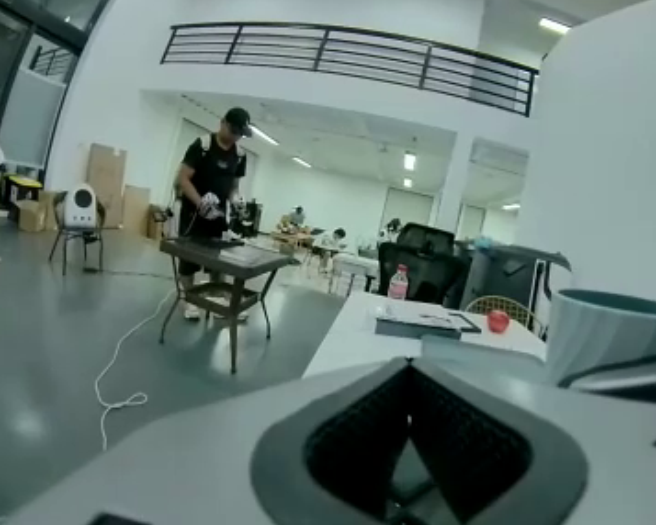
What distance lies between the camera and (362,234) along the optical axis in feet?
19.948

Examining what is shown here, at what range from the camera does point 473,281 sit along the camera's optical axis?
5.861 ft

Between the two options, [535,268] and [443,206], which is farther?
[443,206]

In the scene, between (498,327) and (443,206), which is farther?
(443,206)

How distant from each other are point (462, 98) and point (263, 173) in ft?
16.296

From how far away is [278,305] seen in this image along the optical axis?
303.1 centimetres

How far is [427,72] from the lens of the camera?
2.967 m

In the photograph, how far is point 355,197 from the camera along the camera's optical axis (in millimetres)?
6084

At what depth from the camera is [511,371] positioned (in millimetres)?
554

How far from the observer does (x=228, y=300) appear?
1847 millimetres

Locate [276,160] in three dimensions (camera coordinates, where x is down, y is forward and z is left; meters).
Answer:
(-2.382, 6.474, 1.290)

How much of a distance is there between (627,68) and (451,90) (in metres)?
2.262

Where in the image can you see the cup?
(623,331)

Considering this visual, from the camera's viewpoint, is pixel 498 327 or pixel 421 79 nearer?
pixel 498 327

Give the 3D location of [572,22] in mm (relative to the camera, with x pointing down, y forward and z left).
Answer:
(-3588, 2139, -3436)

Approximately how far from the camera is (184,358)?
1.661m

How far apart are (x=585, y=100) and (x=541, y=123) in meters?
0.895

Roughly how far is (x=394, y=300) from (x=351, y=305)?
138 millimetres
